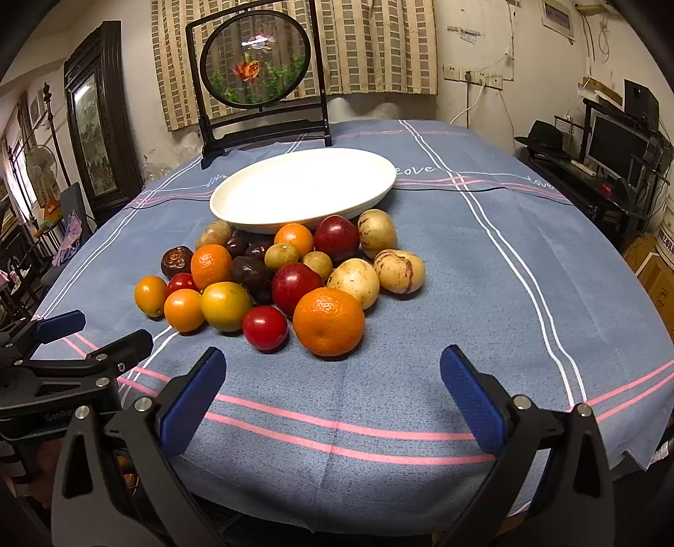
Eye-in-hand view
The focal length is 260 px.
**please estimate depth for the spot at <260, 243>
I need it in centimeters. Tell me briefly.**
23.7 centimetres or so.

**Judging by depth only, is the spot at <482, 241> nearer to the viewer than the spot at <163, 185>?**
yep

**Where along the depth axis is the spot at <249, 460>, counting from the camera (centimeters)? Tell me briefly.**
10.7 centimetres or so.

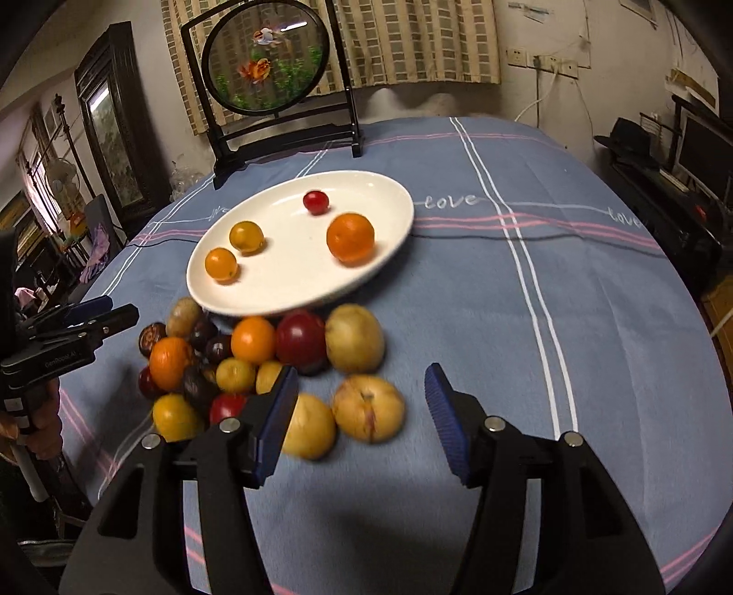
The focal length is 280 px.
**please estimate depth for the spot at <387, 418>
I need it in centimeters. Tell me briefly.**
13.9 centimetres or so.

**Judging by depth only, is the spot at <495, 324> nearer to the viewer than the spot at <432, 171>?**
yep

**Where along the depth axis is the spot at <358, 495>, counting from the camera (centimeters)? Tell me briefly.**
13.0 centimetres or so.

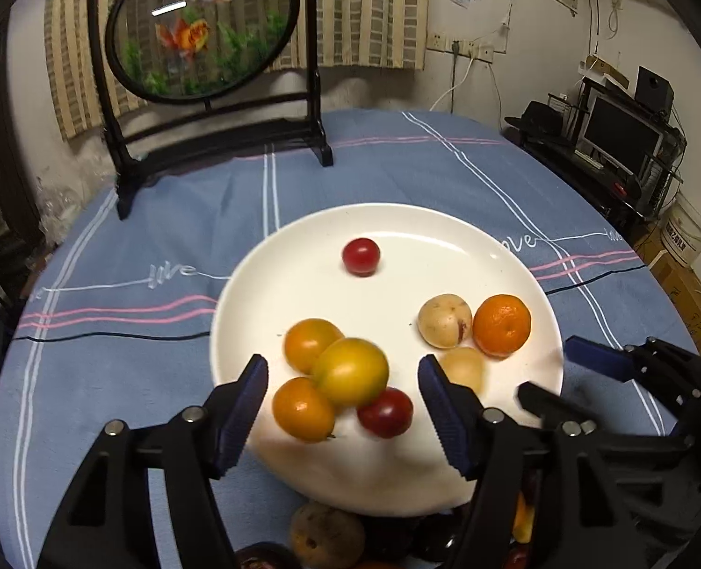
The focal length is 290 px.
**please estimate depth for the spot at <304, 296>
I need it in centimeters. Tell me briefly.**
23.1 centimetres or so.

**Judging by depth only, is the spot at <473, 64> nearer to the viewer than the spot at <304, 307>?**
nope

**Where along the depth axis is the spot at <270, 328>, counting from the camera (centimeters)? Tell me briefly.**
21.0 centimetres or so.

